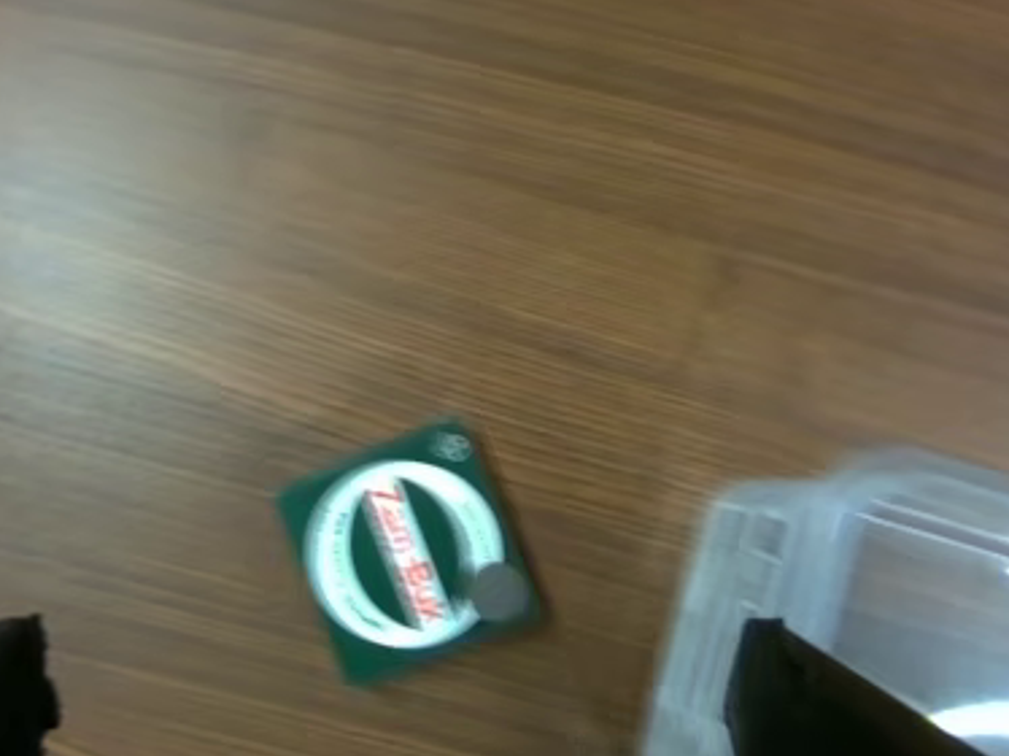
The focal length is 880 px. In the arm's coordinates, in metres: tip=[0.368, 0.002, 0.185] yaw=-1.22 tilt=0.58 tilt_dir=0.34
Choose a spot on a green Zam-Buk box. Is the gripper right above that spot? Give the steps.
Green Zam-Buk box: pixel (397, 517)
Going straight down, the gripper lands at: (387, 531)
Gap right in the picture ≈ 0.004 m
Gap up in the picture ≈ 0.004 m
Picture right, in the arm's axes = (cos(yaw), sin(yaw)) = (cos(-1.22), sin(-1.22)) = (0.344, -0.939)
Picture up, in the arm's axes = (-sin(yaw), cos(yaw)) = (0.939, 0.344)
Move = gap right × picture right + gap up × picture up = 0.004 × (0.344, -0.939) + 0.004 × (0.939, 0.344) = (0.005, -0.002) m
New position = tip + move = (0.368, 0.002) + (0.005, -0.002) = (0.373, 0.000) m
Distance to move = √(0.005² + (-0.002)²) = 0.005 m
Lined up (within 0.02 m)? 0.005 < 0.02, so yes
